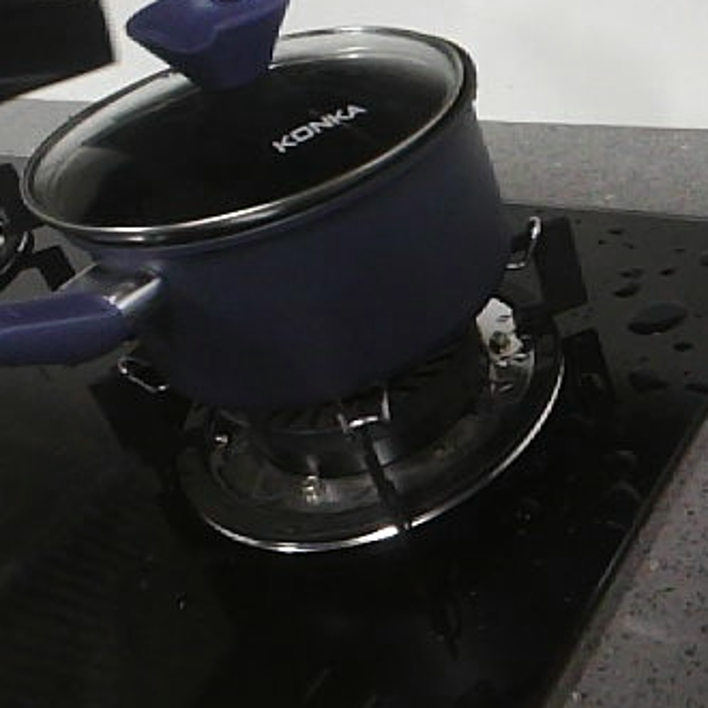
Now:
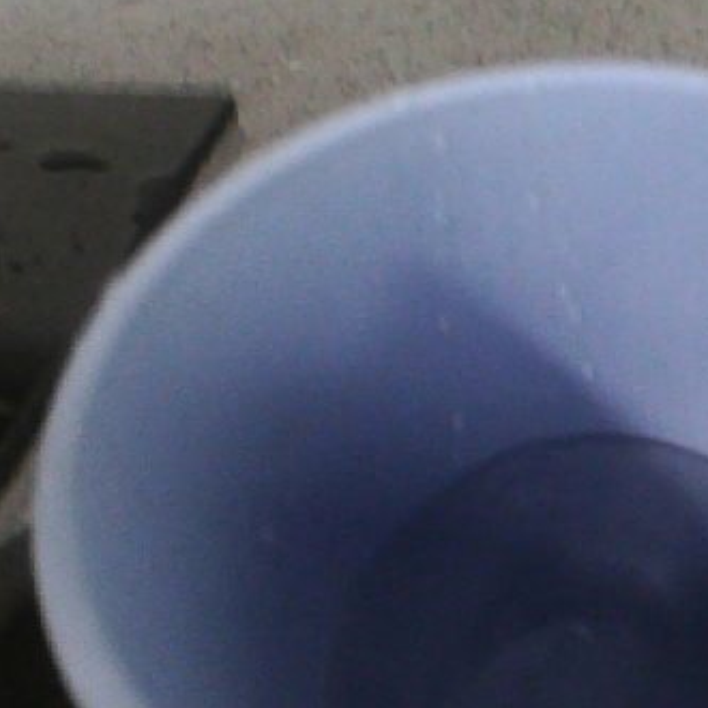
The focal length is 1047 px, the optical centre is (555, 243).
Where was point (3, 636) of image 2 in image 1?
on the gripper
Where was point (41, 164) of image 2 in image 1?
[700, 262]
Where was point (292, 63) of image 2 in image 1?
out of view
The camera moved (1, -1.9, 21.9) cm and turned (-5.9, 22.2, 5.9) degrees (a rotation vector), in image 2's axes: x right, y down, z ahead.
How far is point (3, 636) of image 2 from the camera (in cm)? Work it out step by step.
In image 1: it moves with the camera, so can't triangulate
Depth: about 7.6 cm
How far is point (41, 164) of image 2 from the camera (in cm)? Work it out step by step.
In image 1: (700, 262)
Lens distortion: small
Corrected for the turn = (700, 262) rotated by (5.9, -22.2, -5.9) degrees = (283, 158)
Parallax in x = 283 - 41 = 242 px
Pixels from centre = 283 - 555 = -272 px
Depth = (focal length * move right - pixels from centre * move ahead) / parallax = (1047 * 1 - (-272) * 21.9) / 242 = (1047 - (-5956.8)) / 242 = 7003.8 / 242 = 28.9 cm
